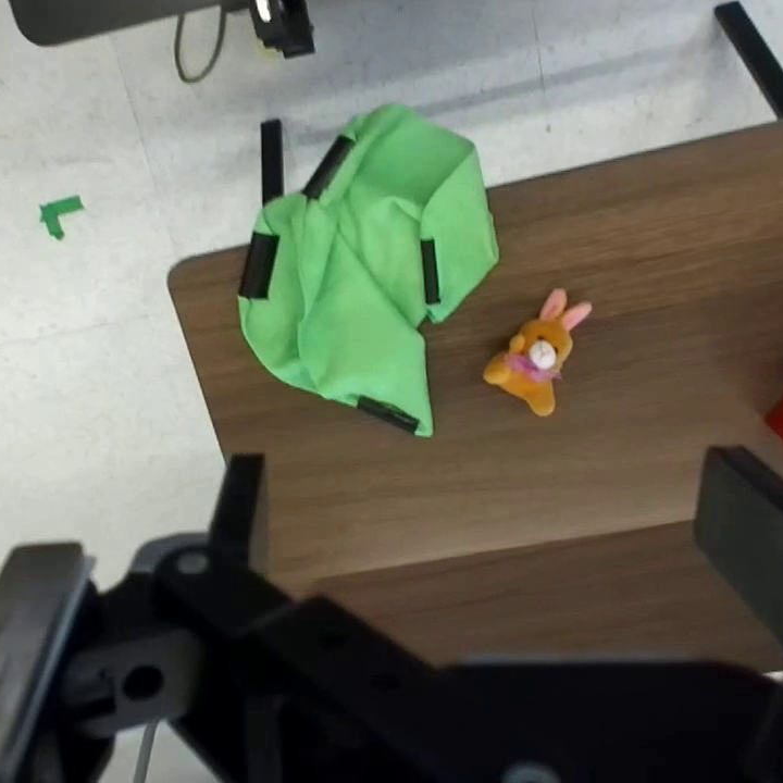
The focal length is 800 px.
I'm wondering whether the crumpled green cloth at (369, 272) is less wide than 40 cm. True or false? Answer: True
